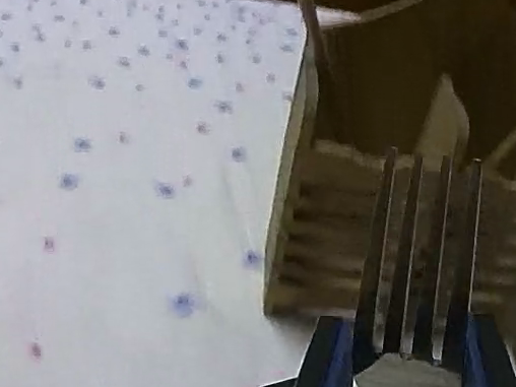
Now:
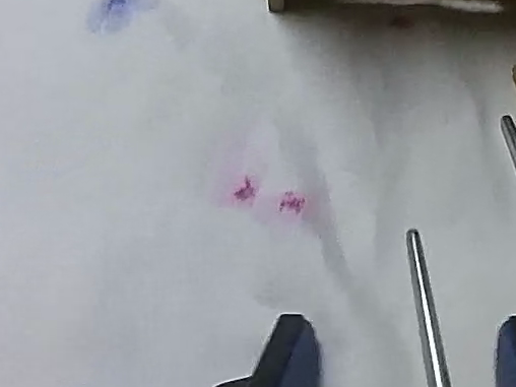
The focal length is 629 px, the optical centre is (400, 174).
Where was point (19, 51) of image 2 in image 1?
[124, 320]
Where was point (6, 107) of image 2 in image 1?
[124, 353]
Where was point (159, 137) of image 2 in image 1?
[216, 381]
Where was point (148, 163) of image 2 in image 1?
out of view
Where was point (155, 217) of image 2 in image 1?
out of view
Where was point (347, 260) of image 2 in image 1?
out of view
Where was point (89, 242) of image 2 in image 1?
out of view
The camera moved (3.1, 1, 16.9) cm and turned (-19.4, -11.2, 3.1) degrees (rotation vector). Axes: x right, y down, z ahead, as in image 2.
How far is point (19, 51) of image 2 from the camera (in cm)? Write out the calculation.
In image 1: (124, 320)
Lens distortion: too large to triangulate
Estimated depth: about 15.5 cm
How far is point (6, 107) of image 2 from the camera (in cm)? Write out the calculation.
In image 1: (124, 353)
Lens distortion: too large to triangulate
Estimated depth: about 14.5 cm
